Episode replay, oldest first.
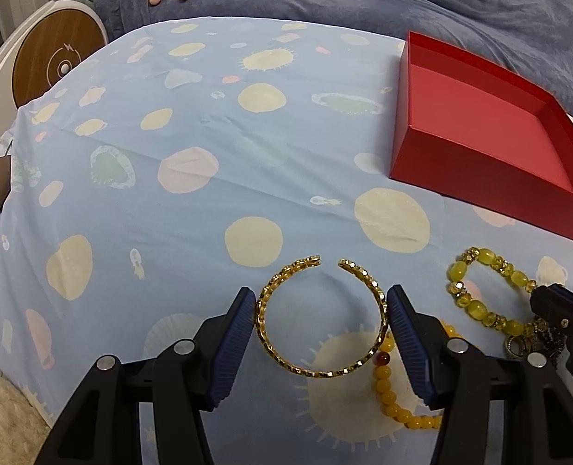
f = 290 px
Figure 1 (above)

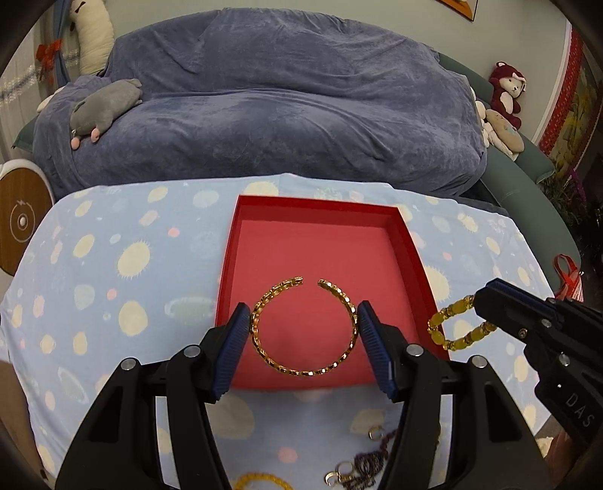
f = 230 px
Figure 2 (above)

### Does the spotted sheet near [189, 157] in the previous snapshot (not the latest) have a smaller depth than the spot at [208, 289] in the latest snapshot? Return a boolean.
true

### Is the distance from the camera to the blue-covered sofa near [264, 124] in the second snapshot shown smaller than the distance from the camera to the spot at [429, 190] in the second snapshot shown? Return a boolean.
true

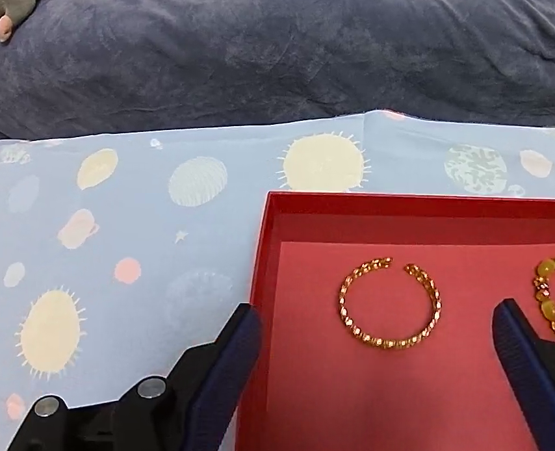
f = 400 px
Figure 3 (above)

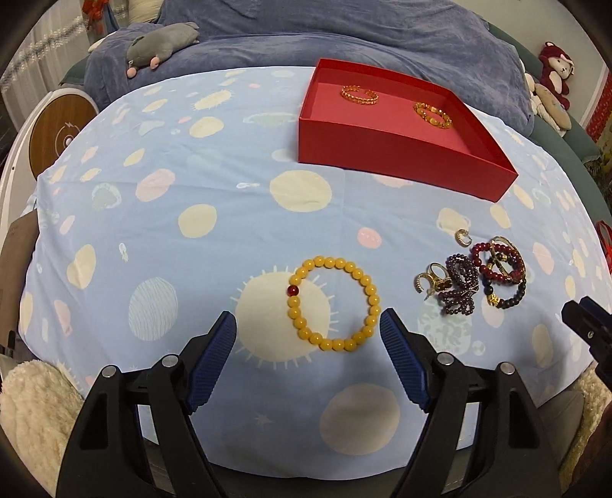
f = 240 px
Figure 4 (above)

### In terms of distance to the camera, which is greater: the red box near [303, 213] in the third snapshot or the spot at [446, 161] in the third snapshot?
the spot at [446, 161] in the third snapshot

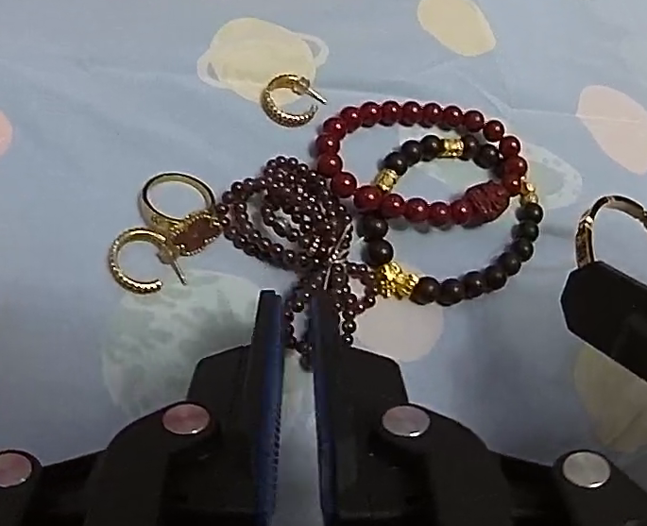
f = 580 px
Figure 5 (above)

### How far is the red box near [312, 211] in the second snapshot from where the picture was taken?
33.7 centimeters

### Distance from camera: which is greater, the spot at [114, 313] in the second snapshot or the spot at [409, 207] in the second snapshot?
the spot at [409, 207] in the second snapshot

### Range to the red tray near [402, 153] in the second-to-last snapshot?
18.7 centimeters

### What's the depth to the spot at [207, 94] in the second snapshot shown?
87.7 centimeters

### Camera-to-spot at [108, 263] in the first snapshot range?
15.8 centimeters

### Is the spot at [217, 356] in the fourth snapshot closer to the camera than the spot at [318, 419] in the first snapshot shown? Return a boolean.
true

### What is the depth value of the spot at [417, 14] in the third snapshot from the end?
59.0 centimeters

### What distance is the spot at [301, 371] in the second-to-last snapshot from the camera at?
12.7 centimeters

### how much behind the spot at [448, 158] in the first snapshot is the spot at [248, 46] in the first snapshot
16.0 centimeters

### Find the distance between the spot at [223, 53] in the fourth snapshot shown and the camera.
63.8 centimeters

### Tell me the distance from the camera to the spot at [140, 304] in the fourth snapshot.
13.9 centimeters

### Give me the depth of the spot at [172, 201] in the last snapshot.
15.4 centimeters

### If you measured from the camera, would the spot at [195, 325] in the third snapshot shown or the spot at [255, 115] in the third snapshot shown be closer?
the spot at [195, 325] in the third snapshot shown

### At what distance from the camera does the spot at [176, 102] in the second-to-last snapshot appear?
29.9 centimeters

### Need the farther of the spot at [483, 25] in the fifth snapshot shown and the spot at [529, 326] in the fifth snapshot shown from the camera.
the spot at [483, 25] in the fifth snapshot shown

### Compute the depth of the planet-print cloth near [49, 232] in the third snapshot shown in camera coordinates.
29.1 centimeters

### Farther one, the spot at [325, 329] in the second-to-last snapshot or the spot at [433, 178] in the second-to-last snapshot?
the spot at [433, 178] in the second-to-last snapshot

